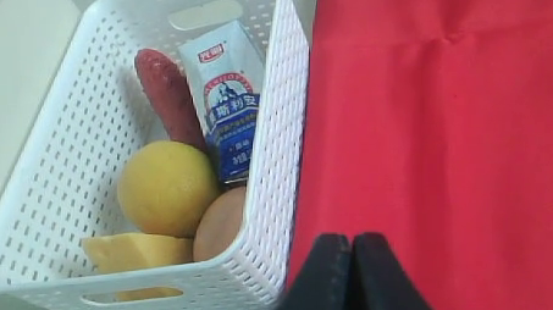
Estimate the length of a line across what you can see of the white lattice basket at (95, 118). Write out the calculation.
Real span ≈ 14.9 cm
Opposite edges: (35, 125), (299, 158)
Apparent span = √((299 − 35)² + (158 − 125)²) = 266 px
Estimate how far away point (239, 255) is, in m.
0.267
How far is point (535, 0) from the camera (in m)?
0.394
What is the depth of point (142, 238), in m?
0.314
